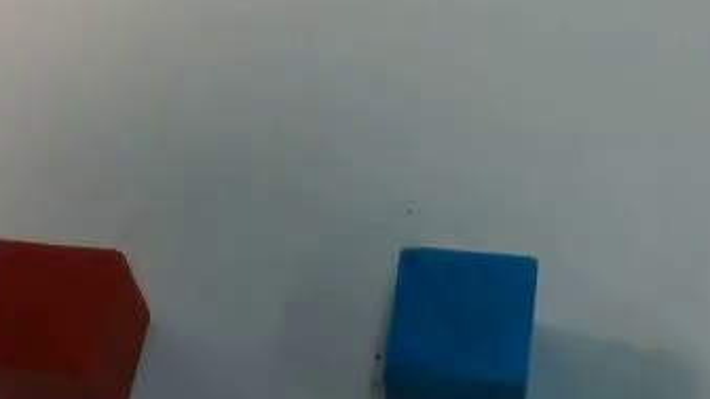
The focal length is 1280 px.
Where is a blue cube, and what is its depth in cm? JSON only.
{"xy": [459, 340], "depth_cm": 43.3}
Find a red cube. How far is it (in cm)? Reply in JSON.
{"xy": [51, 336], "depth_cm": 44.4}
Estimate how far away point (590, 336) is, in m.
0.49
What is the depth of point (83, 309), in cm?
44.9
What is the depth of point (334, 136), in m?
0.55
